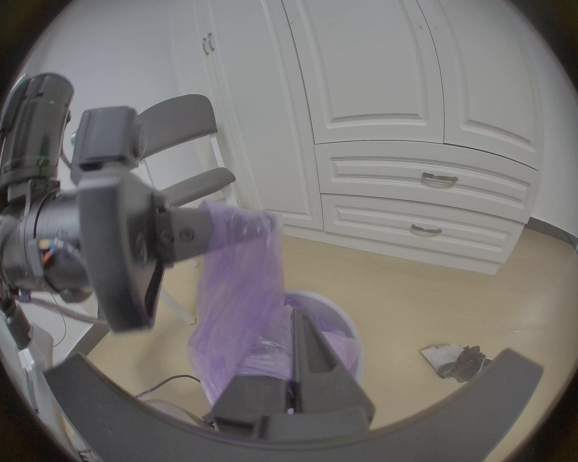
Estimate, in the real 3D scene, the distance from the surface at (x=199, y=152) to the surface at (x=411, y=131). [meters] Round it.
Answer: ~1.06 m
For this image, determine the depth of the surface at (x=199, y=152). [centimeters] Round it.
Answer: ~84 cm
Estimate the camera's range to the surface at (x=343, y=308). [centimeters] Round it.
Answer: ~46 cm
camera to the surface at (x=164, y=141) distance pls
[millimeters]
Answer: ~467 mm
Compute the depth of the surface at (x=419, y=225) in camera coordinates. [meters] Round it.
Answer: ~0.44 m
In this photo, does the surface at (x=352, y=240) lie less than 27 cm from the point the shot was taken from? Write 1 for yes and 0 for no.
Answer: 0
